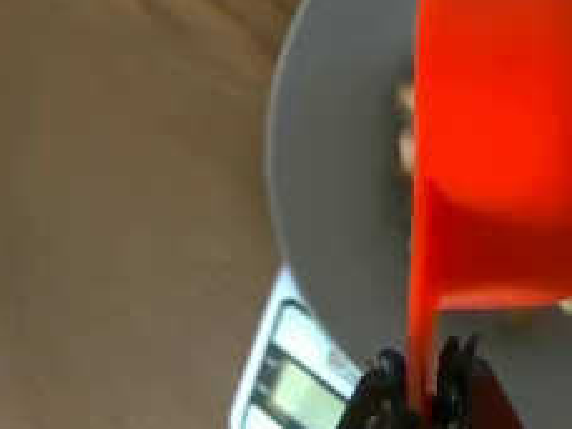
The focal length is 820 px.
is the camera less than 60 cm away from the surface at (327,415)
Return JSON. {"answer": true}
is the camera less than 50 cm away from the surface at (43,372)
Return JSON. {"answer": true}
is the camera less than 70 cm away from the surface at (119,18)
Return JSON. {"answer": true}
is the camera less than 70 cm away from the surface at (11,1)
Return JSON. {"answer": true}
is the camera less than 9 cm away from the surface at (299,257)
Return JSON. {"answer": false}
